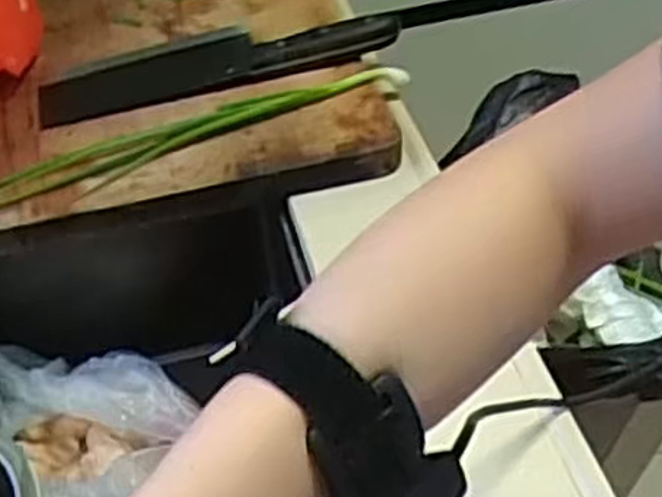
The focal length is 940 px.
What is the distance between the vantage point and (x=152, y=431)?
71.3 centimetres

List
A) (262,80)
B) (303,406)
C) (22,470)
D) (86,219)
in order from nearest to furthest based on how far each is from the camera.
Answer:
1. (303,406)
2. (22,470)
3. (86,219)
4. (262,80)

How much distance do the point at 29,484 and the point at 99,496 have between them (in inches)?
3.22

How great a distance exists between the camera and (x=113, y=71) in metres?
0.780

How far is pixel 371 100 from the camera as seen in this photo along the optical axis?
0.728 m

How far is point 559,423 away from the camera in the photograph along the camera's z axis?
1.773 feet

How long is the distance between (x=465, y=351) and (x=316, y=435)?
0.057 m

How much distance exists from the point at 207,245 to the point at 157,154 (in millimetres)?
207

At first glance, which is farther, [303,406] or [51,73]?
[51,73]

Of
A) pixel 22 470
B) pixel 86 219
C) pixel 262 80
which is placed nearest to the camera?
pixel 22 470

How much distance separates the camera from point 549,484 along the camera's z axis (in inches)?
20.50

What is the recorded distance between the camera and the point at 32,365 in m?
0.768

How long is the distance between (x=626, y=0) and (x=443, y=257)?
1.623m

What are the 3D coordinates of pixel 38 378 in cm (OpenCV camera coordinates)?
(-23.6, 10.6, 74.4)

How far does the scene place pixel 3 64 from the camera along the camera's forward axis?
28.56 inches

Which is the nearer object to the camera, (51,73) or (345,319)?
(345,319)

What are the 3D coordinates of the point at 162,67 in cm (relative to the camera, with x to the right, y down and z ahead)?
(-14.3, -15.4, 78.3)

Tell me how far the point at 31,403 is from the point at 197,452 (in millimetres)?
514

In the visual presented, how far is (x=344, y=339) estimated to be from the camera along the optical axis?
0.288 metres

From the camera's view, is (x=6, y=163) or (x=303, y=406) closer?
(x=303, y=406)

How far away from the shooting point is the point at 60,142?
71.9cm

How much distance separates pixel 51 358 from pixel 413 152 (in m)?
0.356

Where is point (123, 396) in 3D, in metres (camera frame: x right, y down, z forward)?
(-0.167, 0.119, 0.750)
